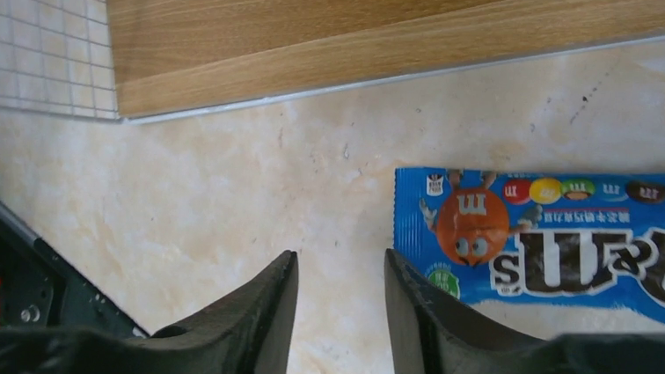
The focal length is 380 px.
The blue bag at 576,247 is on the left or the right of the end effector?
A. right
B. left

A

